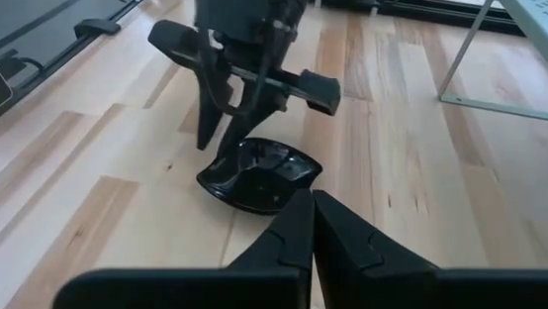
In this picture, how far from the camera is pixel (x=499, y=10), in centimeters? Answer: That's 63.1 cm.
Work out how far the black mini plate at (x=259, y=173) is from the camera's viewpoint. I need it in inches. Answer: The black mini plate at (x=259, y=173) sits about 10.8 in away.
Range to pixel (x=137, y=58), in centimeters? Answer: Pixel (x=137, y=58) sits about 44.1 cm away.
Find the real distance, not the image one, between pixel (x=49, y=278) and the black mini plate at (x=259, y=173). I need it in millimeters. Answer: approx 171 mm
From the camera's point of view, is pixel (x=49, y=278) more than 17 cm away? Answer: Yes.
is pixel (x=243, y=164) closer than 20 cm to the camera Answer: No.
